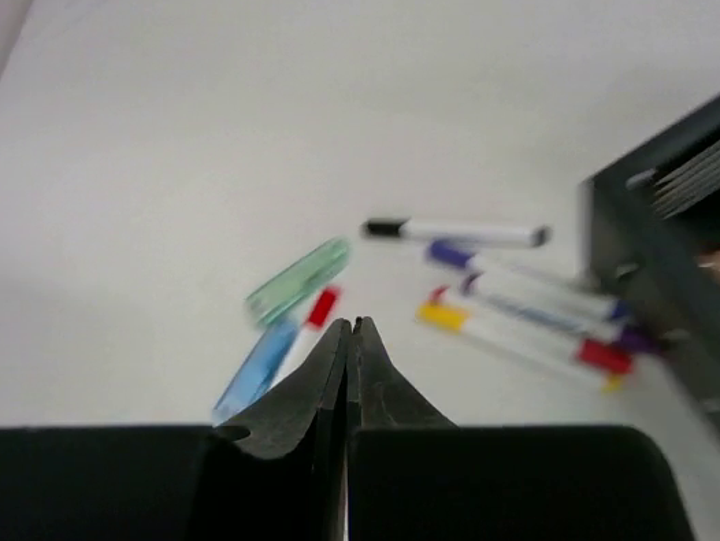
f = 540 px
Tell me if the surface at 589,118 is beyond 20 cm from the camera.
Yes.

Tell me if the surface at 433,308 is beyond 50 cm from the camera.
No.

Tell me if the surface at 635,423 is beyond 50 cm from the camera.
No.

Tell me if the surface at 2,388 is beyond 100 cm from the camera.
No.

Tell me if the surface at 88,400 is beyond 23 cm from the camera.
Yes.

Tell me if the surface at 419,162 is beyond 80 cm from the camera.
No.

